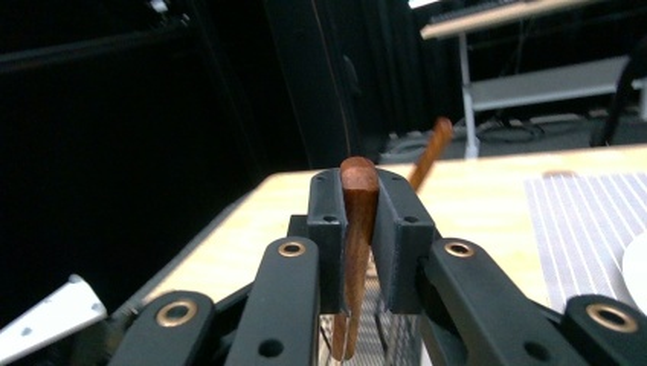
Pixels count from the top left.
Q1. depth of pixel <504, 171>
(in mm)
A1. 532 mm.

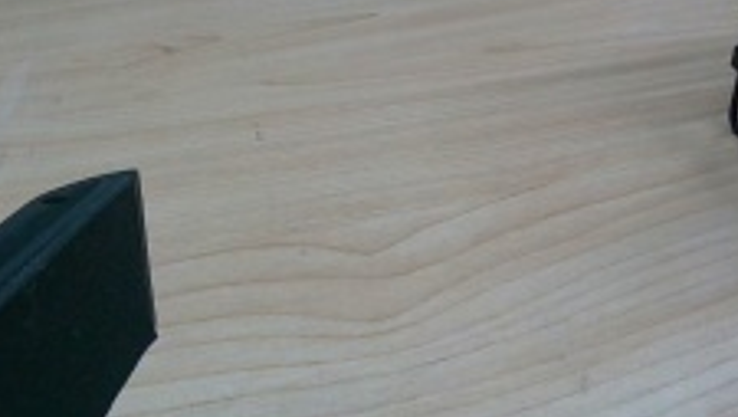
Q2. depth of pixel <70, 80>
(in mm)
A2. 302 mm.

